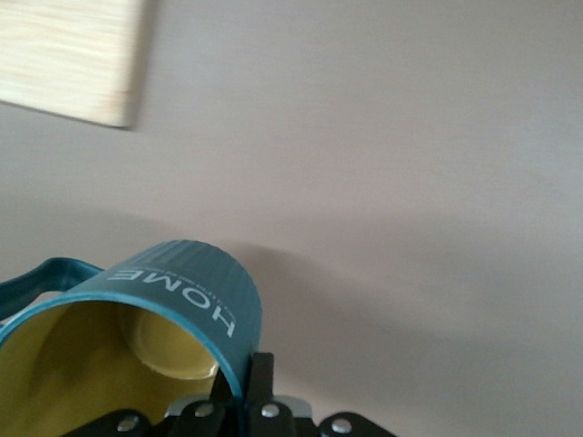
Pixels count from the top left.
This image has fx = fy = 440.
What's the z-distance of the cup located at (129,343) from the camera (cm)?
21.2 centimetres
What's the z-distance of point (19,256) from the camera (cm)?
29.5 centimetres
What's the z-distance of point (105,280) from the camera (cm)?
13.7 centimetres
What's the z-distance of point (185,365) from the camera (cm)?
21.3 centimetres
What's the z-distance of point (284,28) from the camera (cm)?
26.1 centimetres
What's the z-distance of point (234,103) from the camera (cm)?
27.0 centimetres
